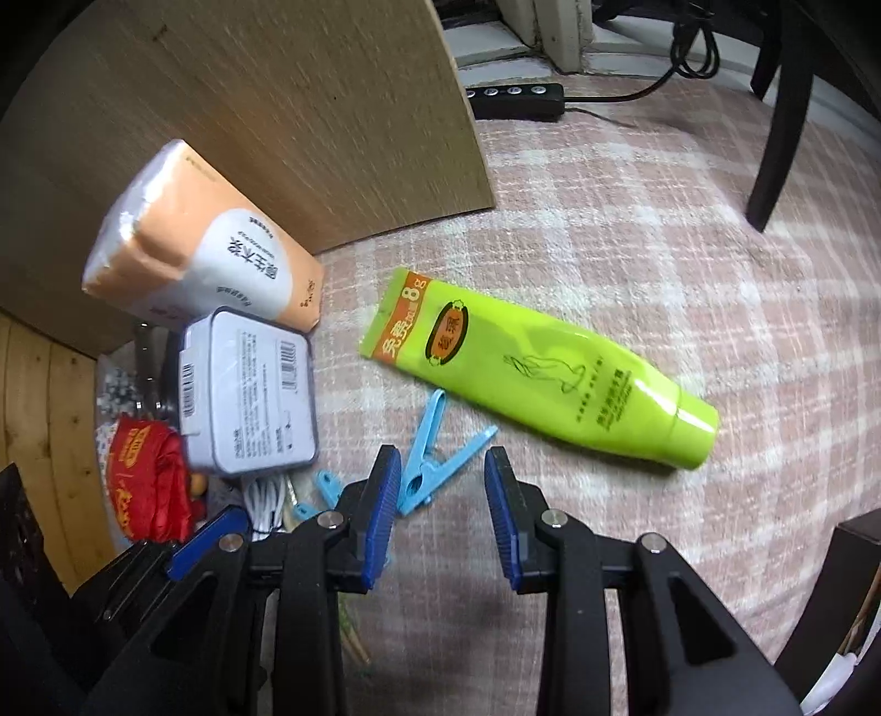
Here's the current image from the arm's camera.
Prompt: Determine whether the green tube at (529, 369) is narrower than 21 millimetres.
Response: no

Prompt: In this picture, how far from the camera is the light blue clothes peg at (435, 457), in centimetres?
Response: 14.0 centimetres, roughly.

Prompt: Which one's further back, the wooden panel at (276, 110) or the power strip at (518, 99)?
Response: Farther: the power strip

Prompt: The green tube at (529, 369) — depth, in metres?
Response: Somewhere near 0.124 metres.

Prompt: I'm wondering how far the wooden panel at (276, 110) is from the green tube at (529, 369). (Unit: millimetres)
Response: My estimate is 137 millimetres.

